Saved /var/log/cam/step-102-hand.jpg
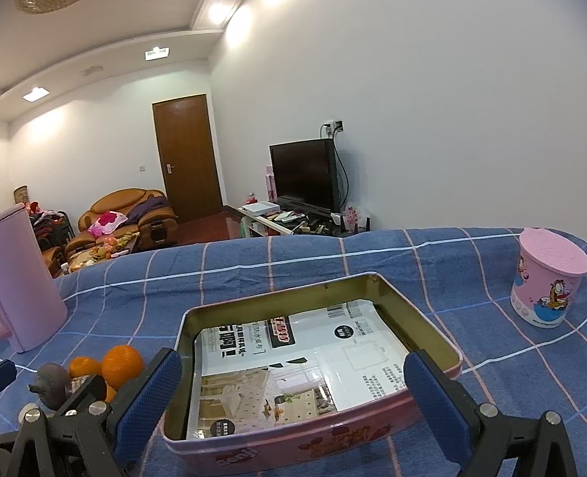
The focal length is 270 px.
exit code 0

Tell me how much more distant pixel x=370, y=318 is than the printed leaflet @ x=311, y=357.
About 0.041 m.
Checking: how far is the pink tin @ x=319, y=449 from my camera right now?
About 0.130 m.
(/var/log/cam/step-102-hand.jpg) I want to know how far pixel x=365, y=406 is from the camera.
About 0.126 m.
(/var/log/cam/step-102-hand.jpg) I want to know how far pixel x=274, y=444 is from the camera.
About 0.120 m.
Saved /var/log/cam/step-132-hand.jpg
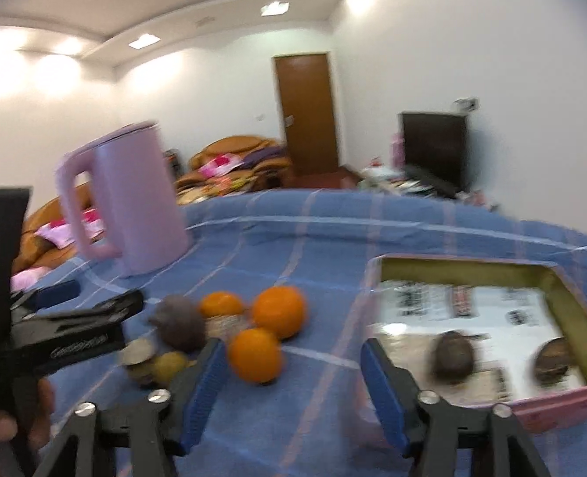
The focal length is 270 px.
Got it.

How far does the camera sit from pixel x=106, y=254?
About 0.321 m.
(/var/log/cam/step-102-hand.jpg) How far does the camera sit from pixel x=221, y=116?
About 3.631 m.
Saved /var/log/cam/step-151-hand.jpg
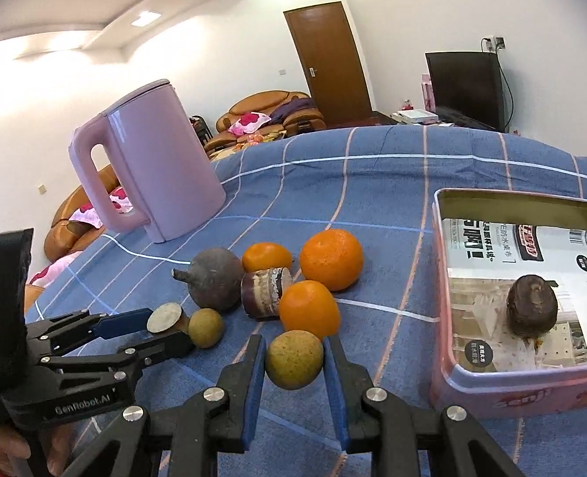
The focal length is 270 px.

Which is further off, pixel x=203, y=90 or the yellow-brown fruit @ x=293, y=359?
Pixel x=203, y=90.
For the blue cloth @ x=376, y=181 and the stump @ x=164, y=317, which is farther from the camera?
The blue cloth.
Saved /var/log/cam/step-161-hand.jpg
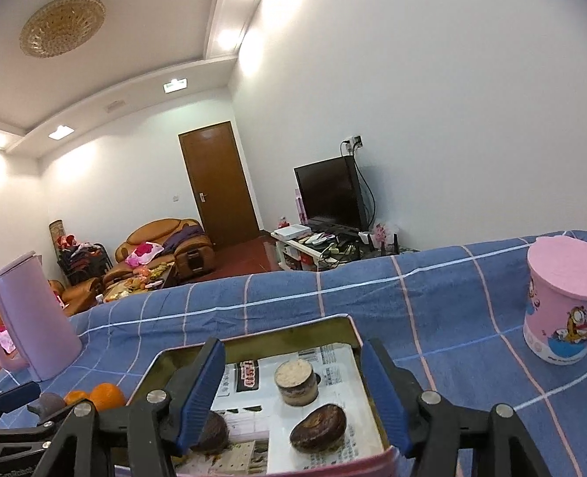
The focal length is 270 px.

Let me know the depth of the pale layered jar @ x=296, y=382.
About 0.187 m.
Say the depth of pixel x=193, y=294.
About 0.346 m.
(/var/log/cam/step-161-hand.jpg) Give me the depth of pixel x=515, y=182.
About 0.712 m.
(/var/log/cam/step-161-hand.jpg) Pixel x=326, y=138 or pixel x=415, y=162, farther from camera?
Pixel x=326, y=138.
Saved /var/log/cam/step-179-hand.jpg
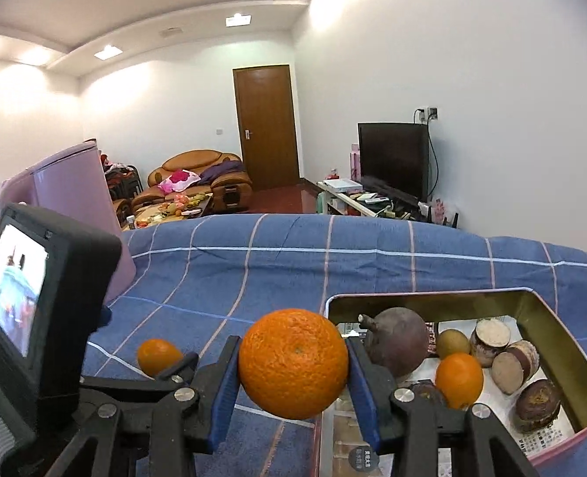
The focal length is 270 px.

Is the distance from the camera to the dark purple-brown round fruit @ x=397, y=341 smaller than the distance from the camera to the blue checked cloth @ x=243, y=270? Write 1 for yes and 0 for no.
1
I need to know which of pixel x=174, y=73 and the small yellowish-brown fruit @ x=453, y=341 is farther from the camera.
Pixel x=174, y=73.
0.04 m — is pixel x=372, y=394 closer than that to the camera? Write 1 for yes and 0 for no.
0
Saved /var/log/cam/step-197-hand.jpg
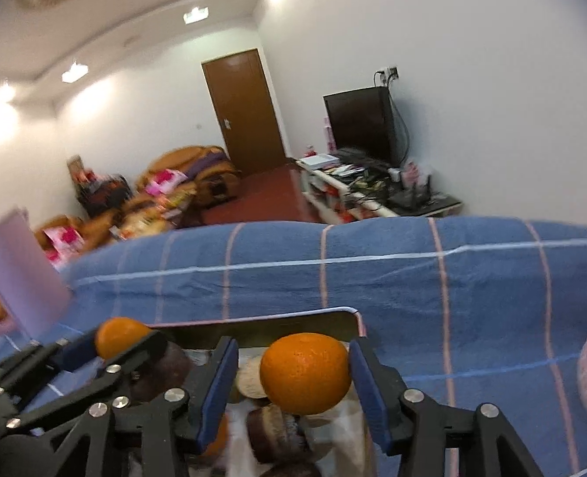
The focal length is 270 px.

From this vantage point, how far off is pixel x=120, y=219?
About 3.106 m.
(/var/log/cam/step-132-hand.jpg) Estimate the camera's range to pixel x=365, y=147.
About 3.290 m.
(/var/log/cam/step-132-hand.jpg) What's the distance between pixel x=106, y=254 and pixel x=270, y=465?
About 0.348 m.
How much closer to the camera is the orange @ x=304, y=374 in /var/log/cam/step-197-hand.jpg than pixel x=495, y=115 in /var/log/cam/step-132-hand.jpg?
0.936 m.
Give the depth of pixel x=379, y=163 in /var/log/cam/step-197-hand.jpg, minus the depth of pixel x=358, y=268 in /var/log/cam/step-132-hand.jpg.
1.166 m.
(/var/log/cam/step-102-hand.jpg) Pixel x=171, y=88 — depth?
About 3.604 m.
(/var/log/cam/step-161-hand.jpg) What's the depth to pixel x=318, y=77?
About 1.701 m.
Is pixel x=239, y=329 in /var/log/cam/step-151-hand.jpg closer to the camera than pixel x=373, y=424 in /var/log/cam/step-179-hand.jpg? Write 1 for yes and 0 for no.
0
